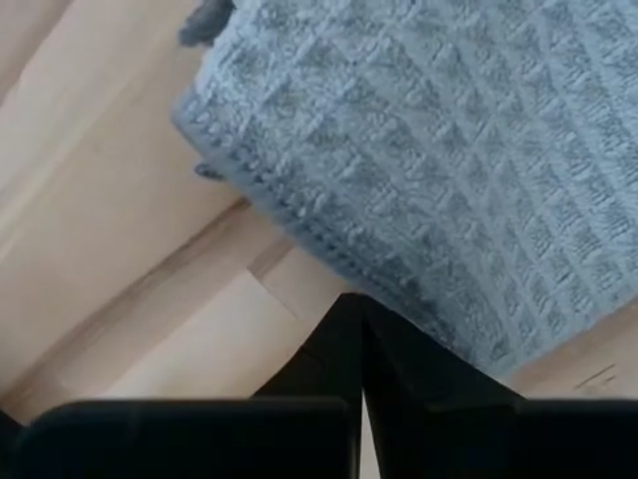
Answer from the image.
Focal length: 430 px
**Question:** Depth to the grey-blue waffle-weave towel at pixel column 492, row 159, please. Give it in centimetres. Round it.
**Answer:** Somewhere near 8 centimetres.

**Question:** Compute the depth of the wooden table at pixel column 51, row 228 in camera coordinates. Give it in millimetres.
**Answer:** I'd estimate 109 millimetres.

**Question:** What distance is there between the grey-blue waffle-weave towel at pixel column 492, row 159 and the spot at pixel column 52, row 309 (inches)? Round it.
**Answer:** ~5 inches

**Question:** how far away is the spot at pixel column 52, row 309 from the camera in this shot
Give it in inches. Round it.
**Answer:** The camera is 5 inches from the spot at pixel column 52, row 309.

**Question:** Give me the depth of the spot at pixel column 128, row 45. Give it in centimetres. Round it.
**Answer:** Looks like 9 centimetres.

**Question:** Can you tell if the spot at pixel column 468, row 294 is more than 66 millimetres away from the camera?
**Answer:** yes

